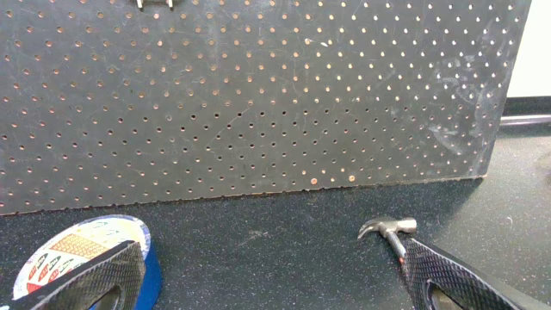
I'd like the distance from the camera to the point at (326,257). Answer in cm. Round it.
28
How far apart, point to point, are the point at (520,21) and the point at (27,210)? Answer in cm. Round it.
62
In this picture, how far from the camera is the point at (353,133)? Answer in cm. Round it.
35
In this image, is the point at (363,71) over 60 cm away from the camera? (Y/N)
N
What depth does the camera see the point at (27,158) at? Answer in cm. Round it.
30
More than 20 cm between the camera and the point at (27,210)? (Y/N)
Y
